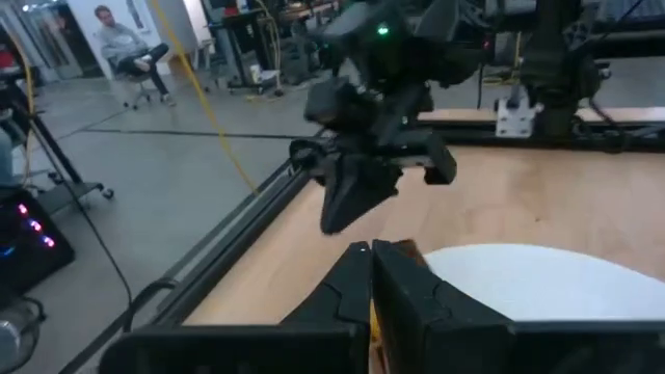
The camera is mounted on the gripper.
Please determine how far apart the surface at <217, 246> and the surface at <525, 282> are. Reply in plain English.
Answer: Estimated: 35.1 centimetres.
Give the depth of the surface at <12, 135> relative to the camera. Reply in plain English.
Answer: 233.5 centimetres or so.
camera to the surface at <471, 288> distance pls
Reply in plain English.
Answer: I'd estimate 32.9 centimetres.
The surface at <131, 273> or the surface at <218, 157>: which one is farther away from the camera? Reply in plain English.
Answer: Probably the surface at <218, 157>.
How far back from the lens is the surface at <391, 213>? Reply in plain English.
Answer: Estimated at 45.4 centimetres.
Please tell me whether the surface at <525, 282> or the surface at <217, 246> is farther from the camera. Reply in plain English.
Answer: The surface at <217, 246> is farther.
